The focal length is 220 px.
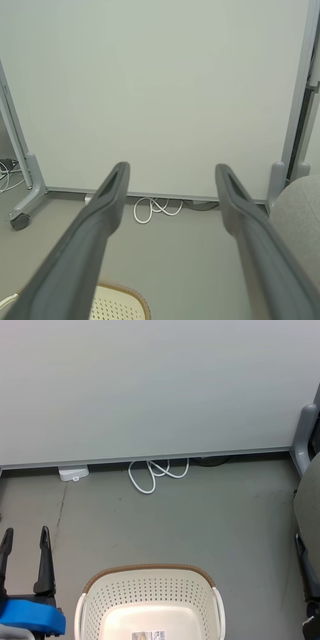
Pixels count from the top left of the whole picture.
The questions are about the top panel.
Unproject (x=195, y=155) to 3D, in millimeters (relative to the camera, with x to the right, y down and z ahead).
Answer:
(125, -14, 765)

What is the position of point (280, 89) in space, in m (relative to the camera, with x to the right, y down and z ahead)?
(0.352, -0.207, 0.610)

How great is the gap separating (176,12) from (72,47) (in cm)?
33.6

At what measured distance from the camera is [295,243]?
34.9 centimetres

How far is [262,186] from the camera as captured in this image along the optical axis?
2.503ft

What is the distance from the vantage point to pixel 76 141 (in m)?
0.843

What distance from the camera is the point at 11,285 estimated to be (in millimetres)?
650

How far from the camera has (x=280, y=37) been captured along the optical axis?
1.814ft

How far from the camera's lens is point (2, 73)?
0.786m

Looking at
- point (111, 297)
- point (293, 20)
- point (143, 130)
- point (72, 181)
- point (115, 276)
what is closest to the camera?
point (111, 297)

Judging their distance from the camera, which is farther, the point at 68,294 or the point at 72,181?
the point at 72,181

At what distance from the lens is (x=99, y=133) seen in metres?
0.805

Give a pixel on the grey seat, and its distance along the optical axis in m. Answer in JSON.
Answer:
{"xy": [313, 222], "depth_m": 0.336}

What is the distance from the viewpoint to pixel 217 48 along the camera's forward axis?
59.8 cm

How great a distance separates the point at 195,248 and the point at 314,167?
1.590 ft

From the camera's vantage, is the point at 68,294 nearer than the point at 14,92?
Yes

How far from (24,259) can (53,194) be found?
1.207 feet

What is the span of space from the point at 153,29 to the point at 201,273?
723 millimetres
